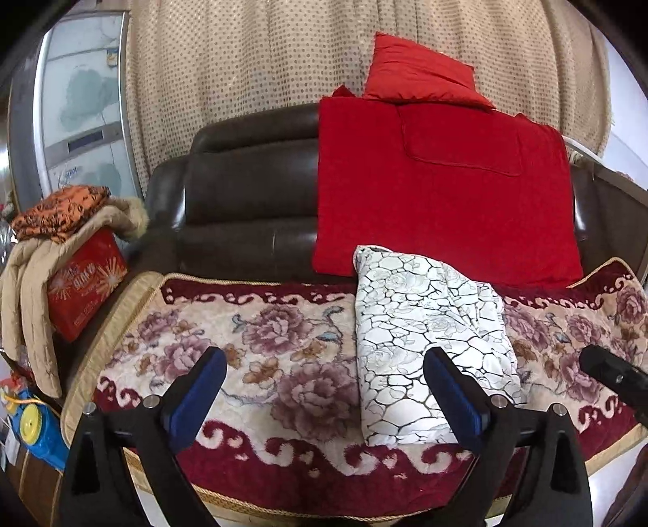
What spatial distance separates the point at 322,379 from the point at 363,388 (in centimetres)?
8.0

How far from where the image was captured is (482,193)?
54.3 centimetres

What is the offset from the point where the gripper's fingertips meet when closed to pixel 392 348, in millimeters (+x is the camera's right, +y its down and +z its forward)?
(94, 60, 187)

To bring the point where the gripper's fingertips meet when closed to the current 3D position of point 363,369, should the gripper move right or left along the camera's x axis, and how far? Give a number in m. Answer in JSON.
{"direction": "right", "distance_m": 0.055}

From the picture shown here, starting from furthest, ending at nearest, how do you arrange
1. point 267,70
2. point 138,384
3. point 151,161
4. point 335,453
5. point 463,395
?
1. point 151,161
2. point 267,70
3. point 138,384
4. point 335,453
5. point 463,395

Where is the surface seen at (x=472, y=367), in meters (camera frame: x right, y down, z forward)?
(0.187, 0.111, 0.256)

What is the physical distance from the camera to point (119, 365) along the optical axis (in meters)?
0.389

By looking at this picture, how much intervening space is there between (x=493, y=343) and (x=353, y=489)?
10.99 inches

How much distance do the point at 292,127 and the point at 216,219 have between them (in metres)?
0.364

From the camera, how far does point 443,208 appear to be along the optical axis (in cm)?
57.1

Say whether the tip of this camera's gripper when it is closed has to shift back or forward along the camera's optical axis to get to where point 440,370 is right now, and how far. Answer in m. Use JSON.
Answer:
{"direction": "back", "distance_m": 0.038}

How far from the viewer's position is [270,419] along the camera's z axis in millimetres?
308

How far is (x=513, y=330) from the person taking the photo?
0.359 m

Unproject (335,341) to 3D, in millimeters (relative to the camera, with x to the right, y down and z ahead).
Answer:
(22, 108, 417)

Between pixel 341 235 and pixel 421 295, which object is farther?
pixel 341 235

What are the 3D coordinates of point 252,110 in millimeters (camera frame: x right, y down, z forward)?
(-263, -631, 749)

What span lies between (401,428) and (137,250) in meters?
0.869

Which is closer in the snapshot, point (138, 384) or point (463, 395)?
point (463, 395)

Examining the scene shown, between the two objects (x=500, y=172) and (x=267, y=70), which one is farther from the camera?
(x=267, y=70)

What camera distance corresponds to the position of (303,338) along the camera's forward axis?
441mm

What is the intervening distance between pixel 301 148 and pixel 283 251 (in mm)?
298

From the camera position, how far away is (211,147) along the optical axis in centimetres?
68.5

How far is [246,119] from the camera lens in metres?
0.657

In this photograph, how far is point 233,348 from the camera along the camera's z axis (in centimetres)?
43.4

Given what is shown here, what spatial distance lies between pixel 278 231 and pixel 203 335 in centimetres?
31.9

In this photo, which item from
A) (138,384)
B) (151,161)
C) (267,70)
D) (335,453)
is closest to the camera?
(335,453)

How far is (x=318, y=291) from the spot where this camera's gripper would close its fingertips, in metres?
0.438
